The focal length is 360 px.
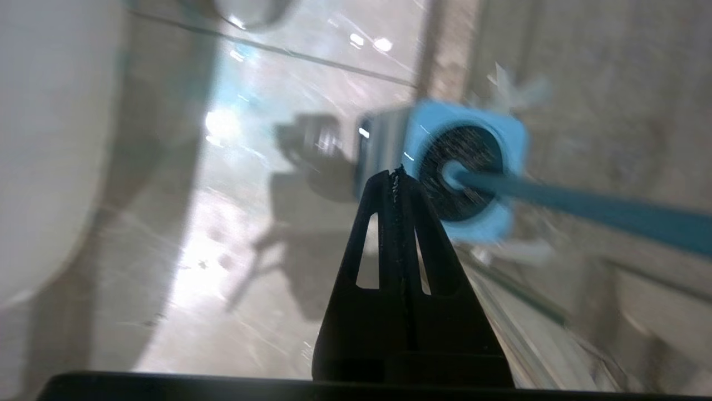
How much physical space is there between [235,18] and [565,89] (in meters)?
0.400

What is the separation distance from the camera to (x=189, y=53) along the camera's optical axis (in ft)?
1.194

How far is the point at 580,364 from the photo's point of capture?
1.810 ft

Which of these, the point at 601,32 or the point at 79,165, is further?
the point at 601,32

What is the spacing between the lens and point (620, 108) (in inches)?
18.96

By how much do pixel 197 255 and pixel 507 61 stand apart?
0.422m

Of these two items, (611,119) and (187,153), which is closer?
(187,153)

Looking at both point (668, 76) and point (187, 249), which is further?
point (668, 76)

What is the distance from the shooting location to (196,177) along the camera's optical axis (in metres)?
0.382

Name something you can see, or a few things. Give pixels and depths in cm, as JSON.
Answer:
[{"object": "toilet brush", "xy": [584, 209], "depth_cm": 16.5}]

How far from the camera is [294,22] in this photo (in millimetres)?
386

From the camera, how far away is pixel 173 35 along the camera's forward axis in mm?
358

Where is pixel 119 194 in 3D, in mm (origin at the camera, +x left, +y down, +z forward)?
(246, -4, 365)

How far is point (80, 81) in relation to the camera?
302mm

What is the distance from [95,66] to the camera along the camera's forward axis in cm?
31.9

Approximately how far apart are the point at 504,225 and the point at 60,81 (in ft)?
1.211

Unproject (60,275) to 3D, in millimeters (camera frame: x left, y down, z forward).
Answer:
(306, 80, 361)

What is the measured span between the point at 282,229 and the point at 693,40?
633 millimetres
